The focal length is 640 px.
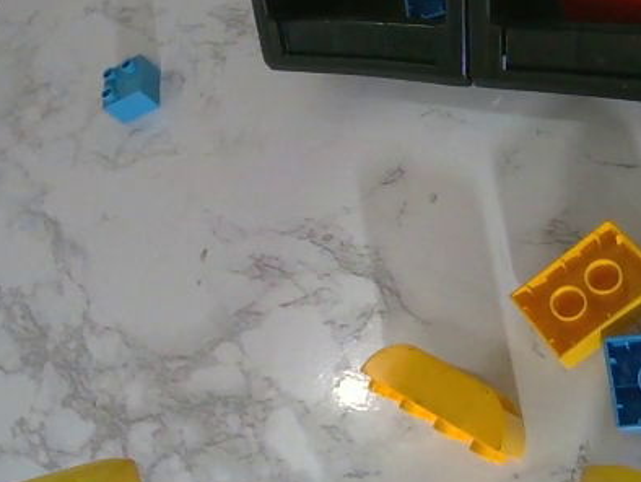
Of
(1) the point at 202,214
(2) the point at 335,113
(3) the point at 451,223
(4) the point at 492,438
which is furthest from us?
(1) the point at 202,214

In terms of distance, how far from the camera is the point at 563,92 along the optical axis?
256mm

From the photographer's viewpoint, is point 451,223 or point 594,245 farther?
point 451,223

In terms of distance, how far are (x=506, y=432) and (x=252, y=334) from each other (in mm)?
146

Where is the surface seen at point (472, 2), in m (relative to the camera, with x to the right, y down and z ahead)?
(0.062, -0.097, 0.258)

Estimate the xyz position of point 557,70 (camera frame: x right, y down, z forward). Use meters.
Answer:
(0.096, -0.069, 0.254)

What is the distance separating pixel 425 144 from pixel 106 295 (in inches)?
8.25

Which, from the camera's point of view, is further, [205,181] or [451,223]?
[205,181]

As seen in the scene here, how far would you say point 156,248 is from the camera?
1.251 feet

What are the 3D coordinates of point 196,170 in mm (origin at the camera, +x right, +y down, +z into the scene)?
(-74, -42, 389)

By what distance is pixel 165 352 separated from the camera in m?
0.35

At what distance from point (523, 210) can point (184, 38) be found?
274 mm

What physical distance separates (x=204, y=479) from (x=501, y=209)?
0.19 meters

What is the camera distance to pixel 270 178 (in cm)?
35.7

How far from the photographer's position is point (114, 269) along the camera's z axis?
1.288 ft

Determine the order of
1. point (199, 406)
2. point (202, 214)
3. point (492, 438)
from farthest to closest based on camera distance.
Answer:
point (202, 214) → point (199, 406) → point (492, 438)

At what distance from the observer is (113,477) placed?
8.5 centimetres

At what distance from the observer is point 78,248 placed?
416mm

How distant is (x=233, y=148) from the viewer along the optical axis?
37.9cm

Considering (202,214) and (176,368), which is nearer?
(176,368)

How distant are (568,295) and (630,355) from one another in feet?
0.10

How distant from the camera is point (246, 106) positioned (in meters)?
0.39

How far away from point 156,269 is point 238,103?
0.361ft
